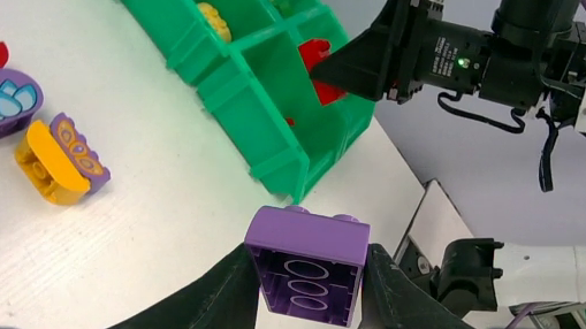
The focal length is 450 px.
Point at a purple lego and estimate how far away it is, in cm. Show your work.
Location: (310, 255)
Edges: (251, 253), (362, 273)
Span in the image = √((362 - 251)² + (273 - 253)²) = 113 px
True span ≈ 3.0 cm
Distance from the camera = focal length · true span / span in the image = 450 · 3.0 / 113 = 11.9 cm
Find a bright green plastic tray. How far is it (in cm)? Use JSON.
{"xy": [251, 81], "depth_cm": 44.4}
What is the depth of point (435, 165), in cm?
83.5
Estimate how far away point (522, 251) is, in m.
0.520
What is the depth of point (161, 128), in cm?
44.7
